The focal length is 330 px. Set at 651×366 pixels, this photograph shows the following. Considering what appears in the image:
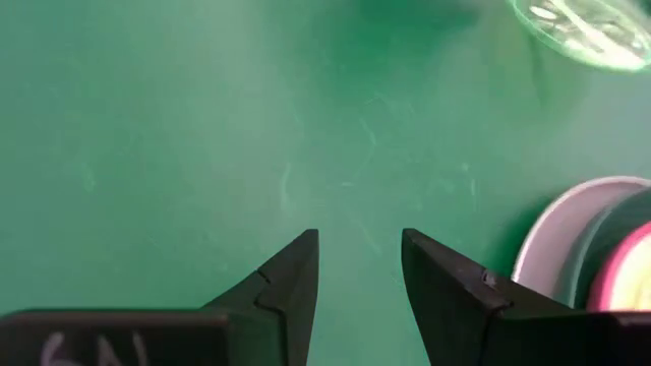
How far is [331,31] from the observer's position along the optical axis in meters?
0.244

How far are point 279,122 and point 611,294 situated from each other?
0.227 m

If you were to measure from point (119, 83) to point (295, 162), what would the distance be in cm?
11.5

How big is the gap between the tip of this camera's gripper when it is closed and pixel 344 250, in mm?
95

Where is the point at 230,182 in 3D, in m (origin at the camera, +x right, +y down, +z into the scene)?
(-0.058, -0.001, 0.197)

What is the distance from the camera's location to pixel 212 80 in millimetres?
211

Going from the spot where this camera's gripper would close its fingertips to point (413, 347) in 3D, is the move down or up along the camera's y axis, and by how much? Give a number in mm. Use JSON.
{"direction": "down", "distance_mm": 78}

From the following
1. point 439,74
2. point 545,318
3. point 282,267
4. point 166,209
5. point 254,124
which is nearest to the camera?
point 545,318

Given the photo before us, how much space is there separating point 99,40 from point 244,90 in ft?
0.300

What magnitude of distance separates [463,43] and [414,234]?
0.763ft

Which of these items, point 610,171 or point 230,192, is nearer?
point 230,192

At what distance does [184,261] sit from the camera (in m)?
0.179

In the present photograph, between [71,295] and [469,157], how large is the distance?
25.6cm

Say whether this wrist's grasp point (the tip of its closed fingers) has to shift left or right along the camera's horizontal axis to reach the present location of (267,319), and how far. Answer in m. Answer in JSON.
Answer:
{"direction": "left", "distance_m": 0.020}

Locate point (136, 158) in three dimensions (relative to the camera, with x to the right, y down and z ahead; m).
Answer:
(-0.109, -0.015, 0.188)

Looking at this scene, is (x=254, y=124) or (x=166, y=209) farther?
(x=254, y=124)

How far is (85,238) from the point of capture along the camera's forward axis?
0.561 ft

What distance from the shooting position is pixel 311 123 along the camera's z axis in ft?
0.723

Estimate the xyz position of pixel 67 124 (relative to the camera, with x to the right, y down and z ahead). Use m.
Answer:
(-0.146, -0.034, 0.184)

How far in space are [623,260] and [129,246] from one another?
0.290 m

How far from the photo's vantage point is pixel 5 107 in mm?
178

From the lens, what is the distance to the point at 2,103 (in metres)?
0.178

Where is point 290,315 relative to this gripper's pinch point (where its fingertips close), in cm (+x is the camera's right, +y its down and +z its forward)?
(-1.8, 0.6, -4.6)

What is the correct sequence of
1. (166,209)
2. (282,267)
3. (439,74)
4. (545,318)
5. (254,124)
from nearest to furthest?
1. (545,318)
2. (282,267)
3. (166,209)
4. (254,124)
5. (439,74)

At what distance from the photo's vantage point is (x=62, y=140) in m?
0.181

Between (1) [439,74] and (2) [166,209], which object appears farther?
(1) [439,74]

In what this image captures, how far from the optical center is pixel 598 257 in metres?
0.206
